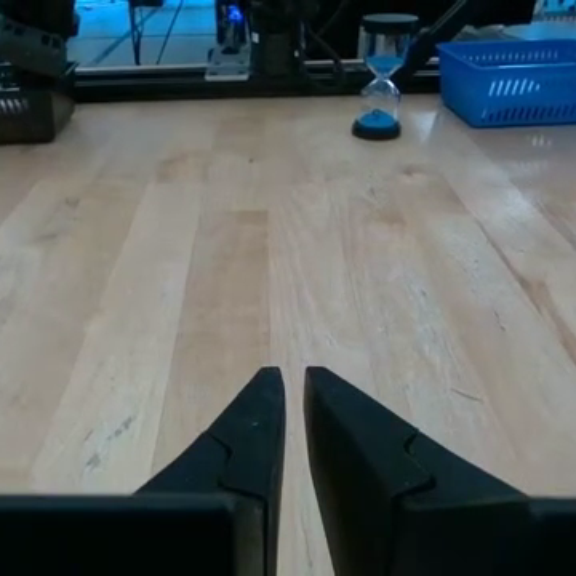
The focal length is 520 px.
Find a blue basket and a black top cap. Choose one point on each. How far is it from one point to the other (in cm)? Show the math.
Blue basket: at (527, 82), depth ≈ 46.1 cm
Black top cap: at (376, 23), depth ≈ 43.1 cm
Offset across the image ≈ 14.8 cm
Depth offset = 46.1 - 43.1 = 3.0 cm
Distance = sqrt(offset across the image^2 + depth offset^2) = sqrt(14.8^2 + 3.0^2) = 15.1 cm
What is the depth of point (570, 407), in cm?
21.5
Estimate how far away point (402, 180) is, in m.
0.404
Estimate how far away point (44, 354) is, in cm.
25.4
